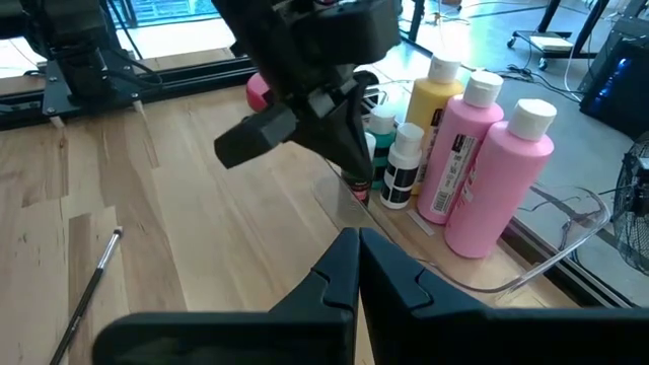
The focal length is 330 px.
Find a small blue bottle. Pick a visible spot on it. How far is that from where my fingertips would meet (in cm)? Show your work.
Where the fingertips would meet: at (361, 240), depth ≈ 10.9 cm
Small blue bottle: at (381, 127), depth ≈ 34.9 cm
Ahead = object depth - fingertip depth = 34.9 - 10.9 = 24.0 cm
Right of the fingertips ≈ 4.5 cm
Down from the fingertips ≈ -8.0 cm
Distance = sqrt(ahead^2 + right^2 + down^2) = sqrt(24.0^2 + 4.5^2 + (-8.0)^2) = 25.7 cm
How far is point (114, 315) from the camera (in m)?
0.275
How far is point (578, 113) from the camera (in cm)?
247.1
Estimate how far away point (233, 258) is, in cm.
32.4
